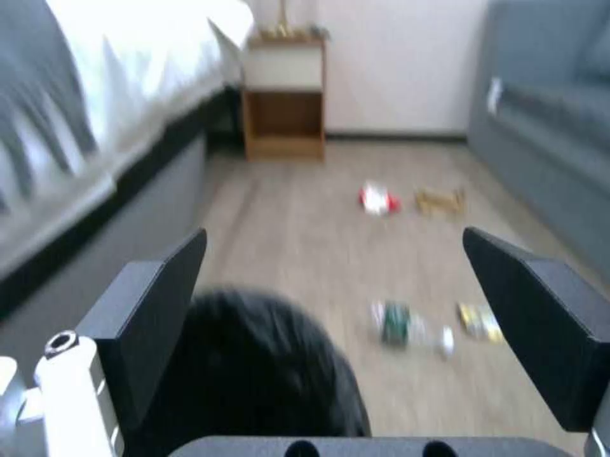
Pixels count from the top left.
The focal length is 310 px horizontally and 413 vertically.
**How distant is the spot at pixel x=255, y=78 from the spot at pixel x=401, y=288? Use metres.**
1.01 m

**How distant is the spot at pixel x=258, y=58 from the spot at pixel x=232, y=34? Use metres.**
0.27 m

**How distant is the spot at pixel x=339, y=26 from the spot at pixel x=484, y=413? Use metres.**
1.52 m

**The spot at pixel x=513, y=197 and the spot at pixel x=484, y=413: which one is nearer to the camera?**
the spot at pixel x=484, y=413

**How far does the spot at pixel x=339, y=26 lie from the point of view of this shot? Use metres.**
1.65 m

